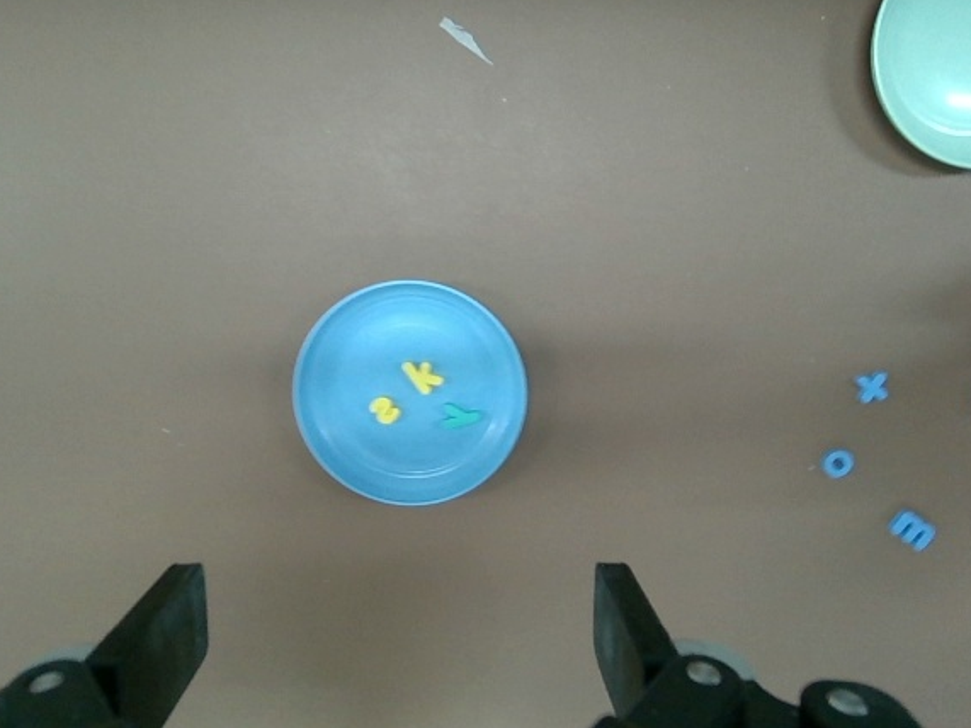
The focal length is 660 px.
### Determine the physical width of the blue plate at (410,390). (in centimeters) Round it.
Roughly 20 cm.

### How far does the camera sit from the blue plate at (410,390) in centimeters? Round it.
Roughly 58 cm.

